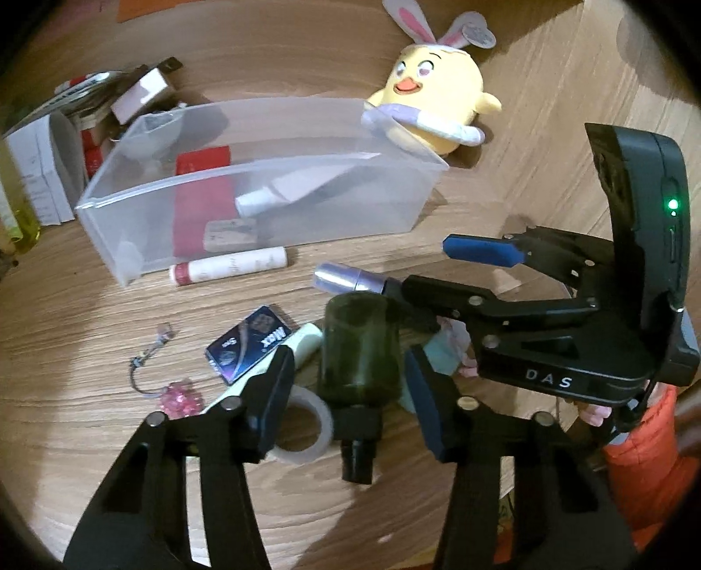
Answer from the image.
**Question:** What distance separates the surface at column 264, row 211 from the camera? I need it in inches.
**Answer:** Around 6.5in

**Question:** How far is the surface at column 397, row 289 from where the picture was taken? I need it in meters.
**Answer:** Around 0.165m

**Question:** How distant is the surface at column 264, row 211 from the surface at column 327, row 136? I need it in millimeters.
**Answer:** Around 180mm

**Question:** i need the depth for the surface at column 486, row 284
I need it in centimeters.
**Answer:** Around 22.0cm

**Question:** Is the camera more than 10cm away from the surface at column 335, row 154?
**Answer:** Yes

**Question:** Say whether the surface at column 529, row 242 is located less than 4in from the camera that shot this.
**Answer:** No

